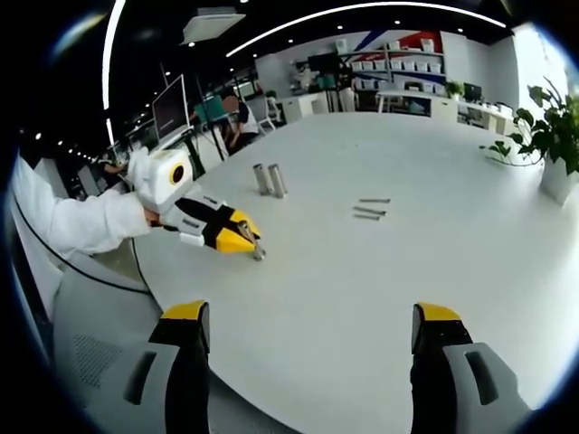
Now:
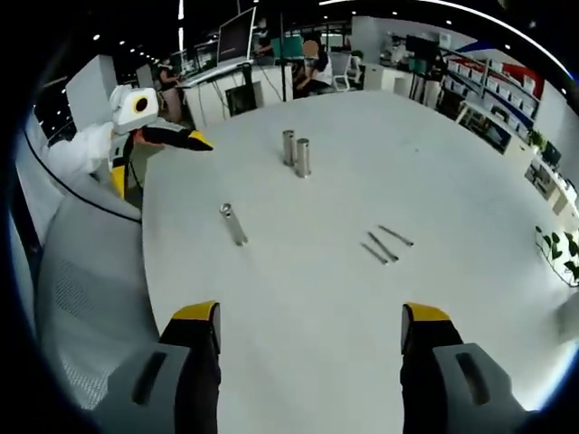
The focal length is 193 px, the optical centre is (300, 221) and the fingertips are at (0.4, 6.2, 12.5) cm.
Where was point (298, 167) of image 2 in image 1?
[275, 191]
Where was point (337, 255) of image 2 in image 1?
[340, 230]
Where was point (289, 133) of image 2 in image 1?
[258, 166]
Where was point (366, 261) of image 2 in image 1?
[362, 224]
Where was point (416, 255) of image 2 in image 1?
[397, 206]
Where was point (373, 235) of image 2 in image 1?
[358, 207]
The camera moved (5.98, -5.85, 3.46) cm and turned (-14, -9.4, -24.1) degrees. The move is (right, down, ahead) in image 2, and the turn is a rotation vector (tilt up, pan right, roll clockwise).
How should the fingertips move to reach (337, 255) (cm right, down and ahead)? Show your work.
Same point in image 1: (340, 230)
Lens distortion: small
With the camera's turn undone = (340, 230) rotated by (14, 9.4, 24.1) degrees = (377, 206)
Disparity in y = 206 - 255 = -49 px
Pixels from centre = 206 - 221 = -15 px
Depth = (focal length · move down - pixels from centre · move ahead) / disparity = (193 · (-5.85) - (-15) · 3.46) / (-49) = (-1129.05 - (-51.9)) / (-49) = -1077.15 / (-49) = 22.0 cm
Right of the camera = (x - centre x) · depth / focal length = (337 - 300) · 22.0 / 193 = 4.2 cm
Down from the camera = (y - centre y) · depth / focal length = (255 - 221) · 22.0 / 193 = 3.9 cm
Offset = (right, down, depth) - fingertips = (4.2, 3.9, 22.0) - (0.4, 6.2, 12.5) = (3.8, -2.3, 9.5) cm
Would the fingertips close on that exact spot? no
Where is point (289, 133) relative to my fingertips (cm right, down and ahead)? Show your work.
Same point in image 1: (258, 166)
Lens distortion: small
With the camera's turn undone = (258, 166) rotated by (14, 9.4, 24.1) degrees = (326, 105)
Disparity in x = 326 - 289 = 37 px
Pixels from centre = 326 - 300 = 26 px
Depth = (focal length · move right - pixels from centre · move ahead) / disparity = (193 · 5.98 - 26 · 3.46) / 37 = (1154.14 - 89.96) / 37 = 1064.18 / 37 = 28.8 cm
Right of the camera ≈ -1.9 cm
Down from the camera ≈ -14.2 cm
Offset = (right, down, depth) - fingertips = (-1.9, -14.2, 28.8) - (0.4, 6.2, 12.5) = (-2.3, -20.4, 16.3) cm
Would the fingertips close on that exact spot? no
